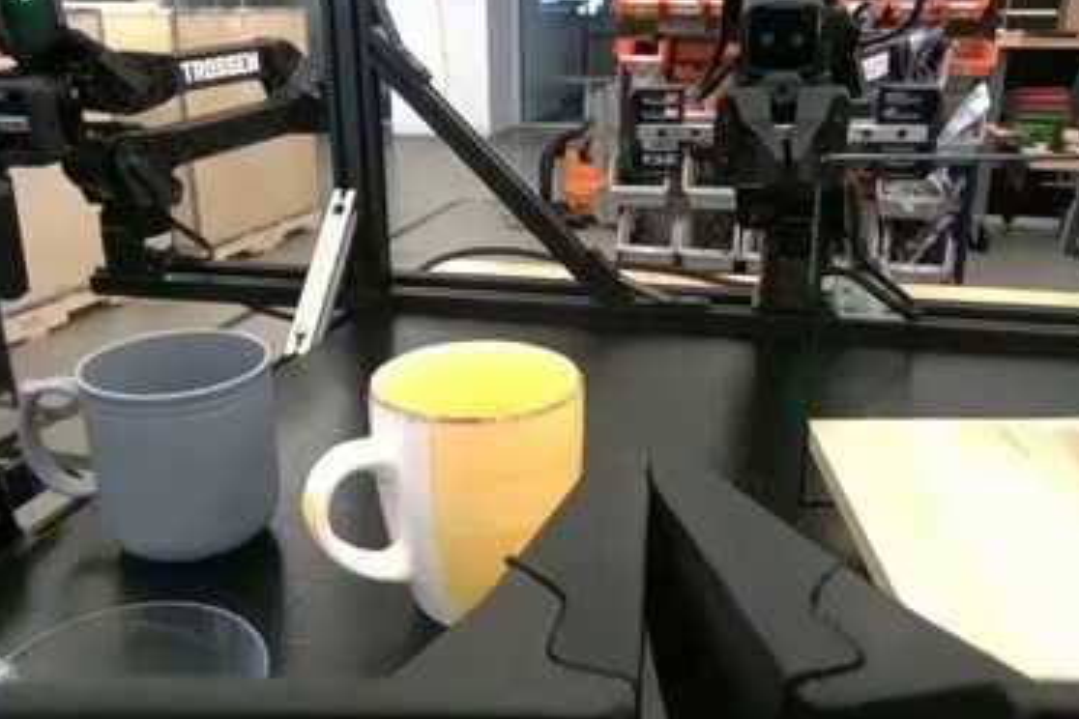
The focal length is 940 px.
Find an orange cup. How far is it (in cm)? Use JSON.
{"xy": [474, 471], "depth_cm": 34.8}
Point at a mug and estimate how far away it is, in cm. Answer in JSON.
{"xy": [181, 442], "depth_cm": 40.9}
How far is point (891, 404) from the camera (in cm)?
61.3
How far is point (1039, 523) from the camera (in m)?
0.386
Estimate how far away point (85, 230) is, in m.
3.296
